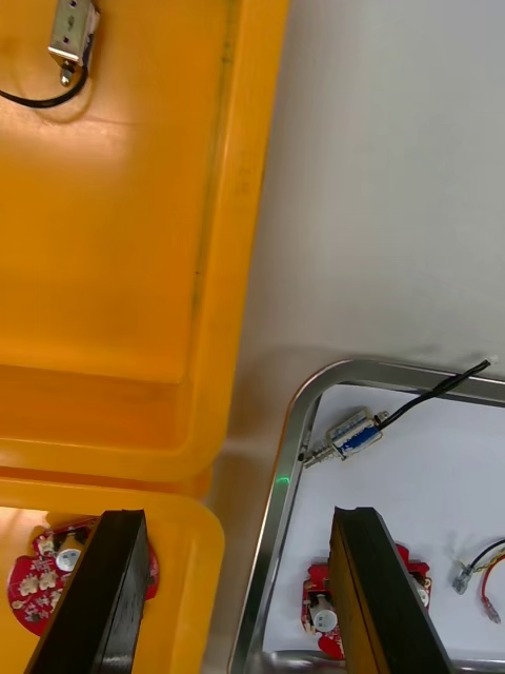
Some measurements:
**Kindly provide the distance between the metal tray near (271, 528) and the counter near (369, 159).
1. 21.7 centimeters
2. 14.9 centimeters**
1.

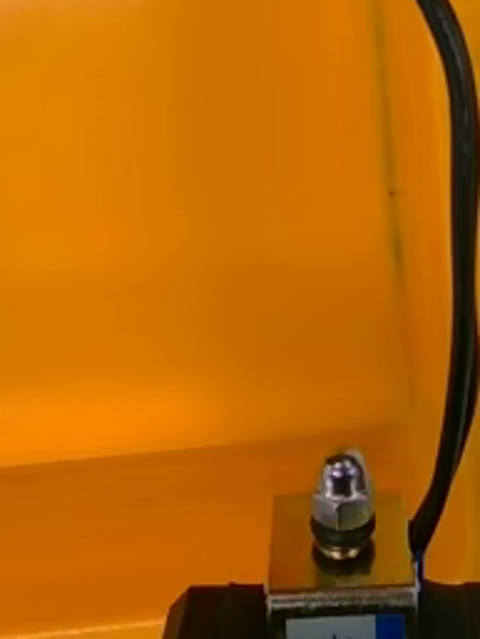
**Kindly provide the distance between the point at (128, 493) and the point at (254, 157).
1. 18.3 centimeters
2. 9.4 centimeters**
2.

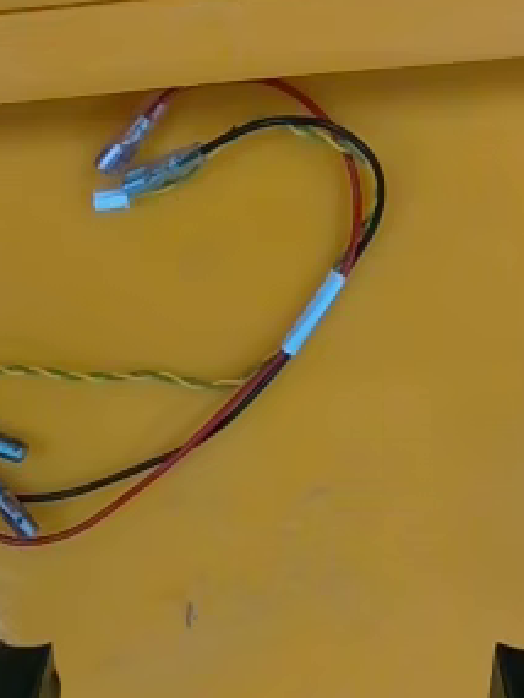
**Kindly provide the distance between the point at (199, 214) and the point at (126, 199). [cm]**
1.8 centimeters.

